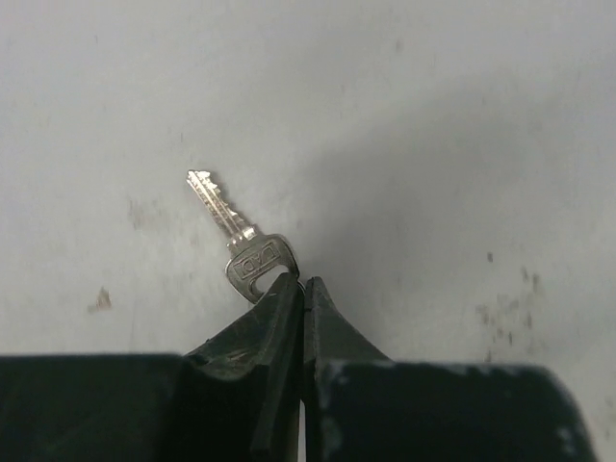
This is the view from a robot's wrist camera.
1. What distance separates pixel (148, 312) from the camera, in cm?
Roughly 15.5 centimeters from the viewpoint.
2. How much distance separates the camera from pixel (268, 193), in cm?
14.8 centimeters.
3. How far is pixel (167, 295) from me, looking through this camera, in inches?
About 6.1 inches.
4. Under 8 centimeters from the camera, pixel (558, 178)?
Nope
